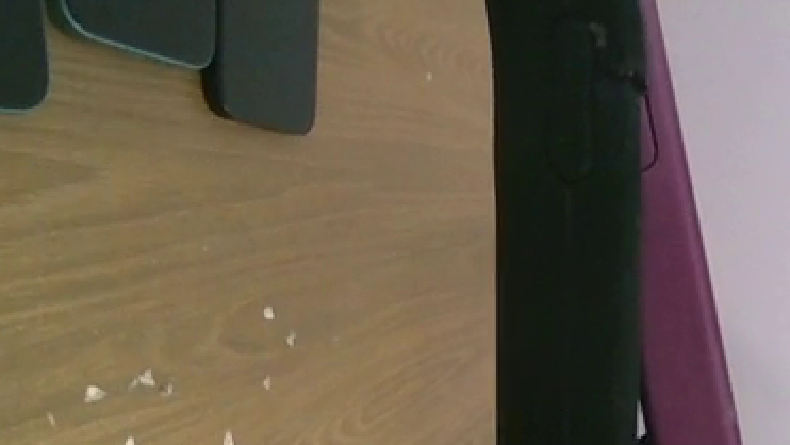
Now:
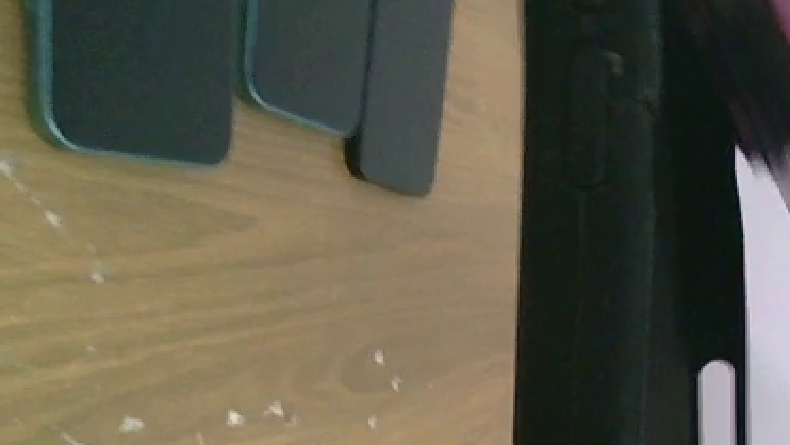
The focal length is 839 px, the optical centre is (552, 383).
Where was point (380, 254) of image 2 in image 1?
[258, 200]
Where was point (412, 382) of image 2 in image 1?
[311, 336]
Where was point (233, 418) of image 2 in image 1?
[92, 393]
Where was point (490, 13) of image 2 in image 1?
out of view
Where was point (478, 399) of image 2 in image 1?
[389, 349]
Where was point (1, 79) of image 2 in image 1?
out of view
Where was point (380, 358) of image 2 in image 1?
[269, 314]
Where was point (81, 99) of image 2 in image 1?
out of view
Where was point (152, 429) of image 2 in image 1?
out of view
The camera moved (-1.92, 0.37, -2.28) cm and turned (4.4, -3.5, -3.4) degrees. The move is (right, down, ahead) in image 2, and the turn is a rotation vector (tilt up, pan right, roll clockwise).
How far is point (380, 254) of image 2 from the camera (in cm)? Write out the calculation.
Same point in image 1: (258, 200)
Lens distortion: small
Without the rotation = (258, 200) rotated by (-4.4, 3.5, 3.4) degrees = (327, 254)
Disparity in x = 327 - 380 = -53 px
Pixels from centre = 327 - 552 = -225 px
Depth = (focal length · move right - pixels from centre · move ahead) / disparity = (839 · (-1.92) - (-225) · (-2.28)) / (-53) = (-1610.88 - 513) / (-53) = -2123.88 / (-53) = 40.1 cm
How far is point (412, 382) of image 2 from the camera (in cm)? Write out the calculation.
Same point in image 1: (311, 336)
Lens distortion: small
Without the rotation = (311, 336) rotated by (-4.4, 3.5, 3.4) degrees = (367, 388)
Disparity in x = 367 - 412 = -45 px
Pixels from centre = 367 - 552 = -185 px
Depth = (focal length · move right - pixels from centre · move ahead) / disparity = (839 · (-1.92) - (-185) · (-2.28)) / (-45) = (-1610.88 - 421.8) / (-45) = -2032.68 / (-45) = 45.2 cm
